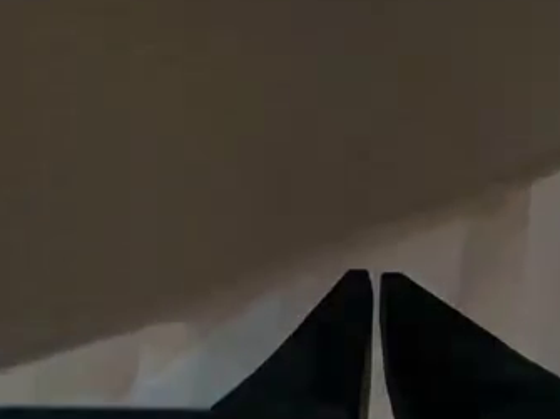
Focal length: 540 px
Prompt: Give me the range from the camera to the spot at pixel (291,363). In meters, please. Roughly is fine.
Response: 0.07m

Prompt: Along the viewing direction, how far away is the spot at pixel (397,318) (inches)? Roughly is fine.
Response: 3in

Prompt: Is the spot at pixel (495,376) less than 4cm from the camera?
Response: no

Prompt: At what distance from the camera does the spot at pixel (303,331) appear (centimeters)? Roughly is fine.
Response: 8cm

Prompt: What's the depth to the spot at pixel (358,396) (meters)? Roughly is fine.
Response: 0.06m

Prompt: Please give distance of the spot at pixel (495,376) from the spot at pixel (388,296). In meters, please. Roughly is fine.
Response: 0.03m

